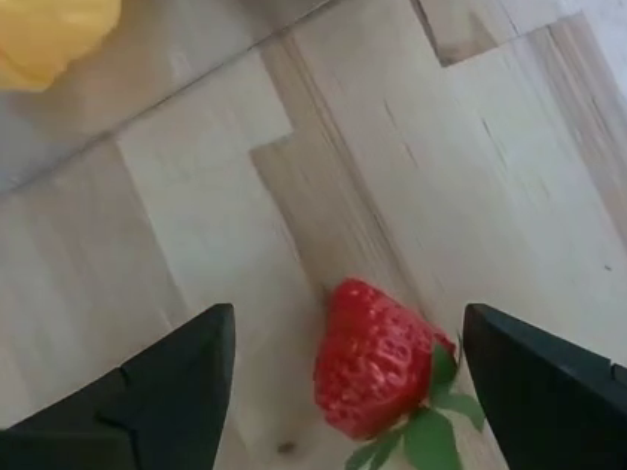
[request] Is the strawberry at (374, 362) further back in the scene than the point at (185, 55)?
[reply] No
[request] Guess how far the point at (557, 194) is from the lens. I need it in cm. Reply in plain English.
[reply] Depth: 13.0 centimetres.
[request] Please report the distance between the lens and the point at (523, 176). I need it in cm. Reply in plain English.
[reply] Approximately 13.0 centimetres.
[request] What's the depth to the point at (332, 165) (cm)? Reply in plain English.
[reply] Roughly 12.8 centimetres from the viewpoint.
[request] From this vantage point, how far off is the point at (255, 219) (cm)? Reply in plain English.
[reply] The point at (255, 219) sits about 12.6 centimetres away.
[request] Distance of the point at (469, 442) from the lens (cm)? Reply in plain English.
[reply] The camera is 12.2 centimetres from the point at (469, 442).
